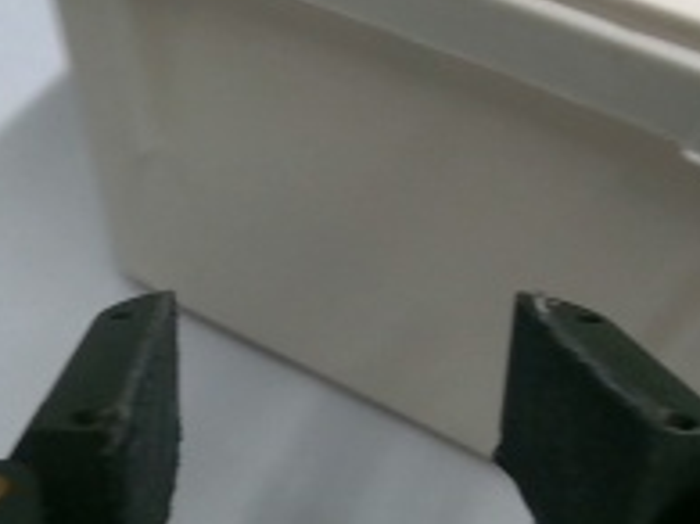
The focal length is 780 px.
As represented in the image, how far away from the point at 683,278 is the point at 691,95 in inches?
1.76

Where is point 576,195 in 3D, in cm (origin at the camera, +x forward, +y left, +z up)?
(12.8, -3.5, 1.0)

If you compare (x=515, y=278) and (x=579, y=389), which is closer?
(x=579, y=389)

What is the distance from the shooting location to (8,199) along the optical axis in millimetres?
234

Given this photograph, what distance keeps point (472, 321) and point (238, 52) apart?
0.07 meters

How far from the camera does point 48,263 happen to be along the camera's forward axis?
222 mm

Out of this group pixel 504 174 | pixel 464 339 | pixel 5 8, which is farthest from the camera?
pixel 5 8

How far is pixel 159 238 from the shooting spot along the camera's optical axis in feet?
0.63

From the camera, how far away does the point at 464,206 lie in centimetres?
14.0

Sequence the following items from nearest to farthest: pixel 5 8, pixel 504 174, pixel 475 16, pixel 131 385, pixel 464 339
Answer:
pixel 131 385 < pixel 475 16 < pixel 504 174 < pixel 464 339 < pixel 5 8

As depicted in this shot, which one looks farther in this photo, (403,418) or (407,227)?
(403,418)

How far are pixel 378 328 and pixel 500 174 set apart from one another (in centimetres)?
5.9

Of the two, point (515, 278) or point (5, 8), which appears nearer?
point (515, 278)

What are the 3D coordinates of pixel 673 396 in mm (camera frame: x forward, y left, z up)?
(79, -31, -13)

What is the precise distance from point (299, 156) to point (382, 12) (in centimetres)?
4.6

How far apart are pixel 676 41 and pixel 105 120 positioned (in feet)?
0.38

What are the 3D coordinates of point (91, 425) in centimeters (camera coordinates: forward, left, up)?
(7.0, 2.4, -1.5)

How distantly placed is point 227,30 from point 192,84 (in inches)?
0.71

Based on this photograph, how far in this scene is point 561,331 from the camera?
0.09 m

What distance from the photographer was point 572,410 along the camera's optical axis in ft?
0.29

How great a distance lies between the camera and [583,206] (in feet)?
0.42

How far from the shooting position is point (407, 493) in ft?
0.64

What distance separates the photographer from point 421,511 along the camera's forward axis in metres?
0.19
